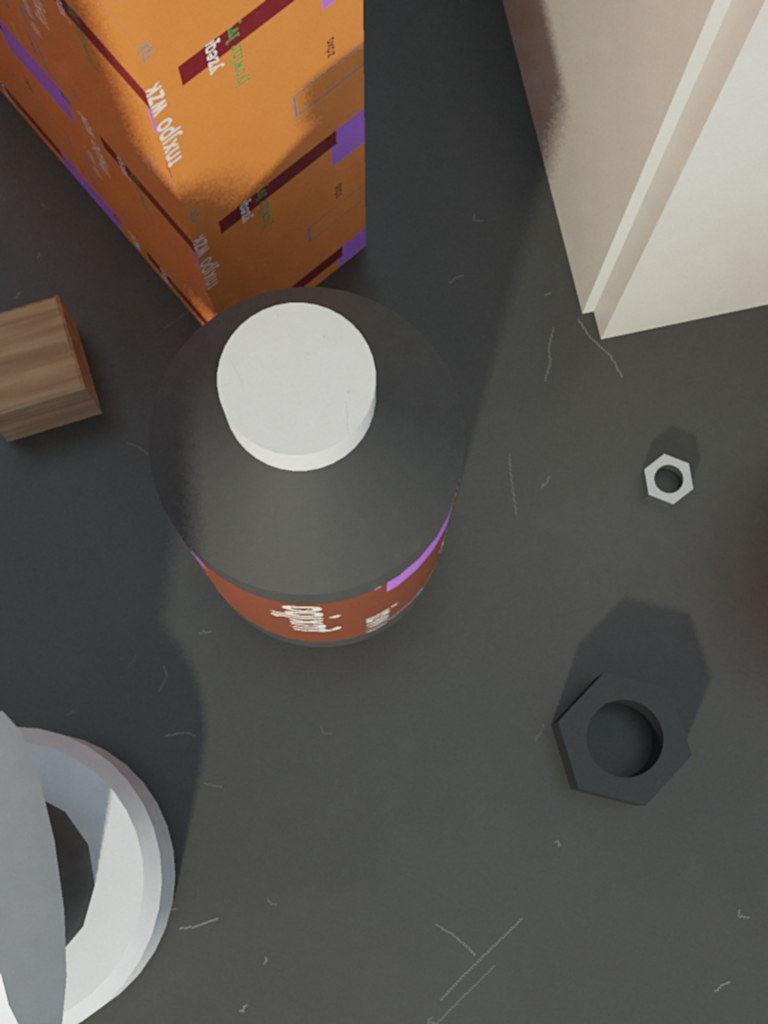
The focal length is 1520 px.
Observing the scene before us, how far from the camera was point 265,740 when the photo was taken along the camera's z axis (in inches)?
16.82

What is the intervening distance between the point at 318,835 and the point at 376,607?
8.3 cm

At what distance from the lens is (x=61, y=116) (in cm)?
39.5

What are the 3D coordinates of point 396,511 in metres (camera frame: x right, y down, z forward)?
(0.003, 0.000, 0.320)

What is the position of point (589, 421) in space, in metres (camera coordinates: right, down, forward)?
(0.060, -0.026, 0.446)

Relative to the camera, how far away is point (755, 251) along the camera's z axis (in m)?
0.400

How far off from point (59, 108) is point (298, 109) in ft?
0.267

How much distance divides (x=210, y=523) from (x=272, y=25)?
102 millimetres

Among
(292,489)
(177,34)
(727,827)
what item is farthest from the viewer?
(727,827)

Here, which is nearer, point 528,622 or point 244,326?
point 244,326

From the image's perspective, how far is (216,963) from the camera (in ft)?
1.363

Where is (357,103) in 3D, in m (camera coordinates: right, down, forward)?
(-0.006, -0.097, 0.360)

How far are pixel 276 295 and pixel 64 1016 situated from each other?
0.188m

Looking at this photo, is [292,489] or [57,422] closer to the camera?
[292,489]

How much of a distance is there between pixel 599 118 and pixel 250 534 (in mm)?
146

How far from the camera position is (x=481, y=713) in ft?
1.408

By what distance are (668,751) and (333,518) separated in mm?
145

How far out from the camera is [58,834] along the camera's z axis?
36.1 centimetres

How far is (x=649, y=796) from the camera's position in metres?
0.408

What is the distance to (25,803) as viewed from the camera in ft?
0.919

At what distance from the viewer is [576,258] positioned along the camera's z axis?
44.4cm

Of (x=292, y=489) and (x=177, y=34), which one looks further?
(x=292, y=489)

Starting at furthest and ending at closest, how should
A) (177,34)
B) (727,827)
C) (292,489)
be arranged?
1. (727,827)
2. (292,489)
3. (177,34)
